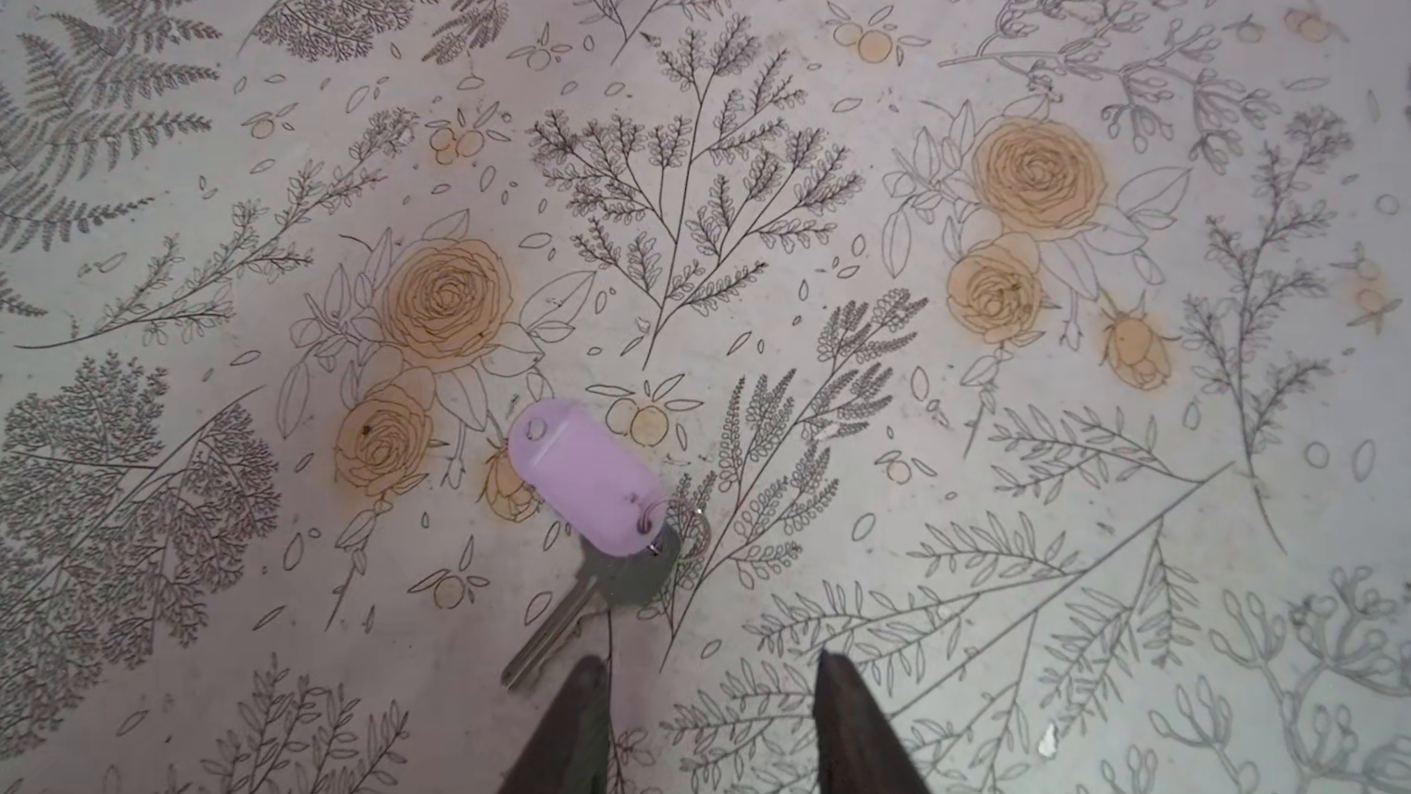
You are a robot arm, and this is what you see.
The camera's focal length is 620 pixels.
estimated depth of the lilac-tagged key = 16.5 cm.
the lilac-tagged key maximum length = 4.9 cm.
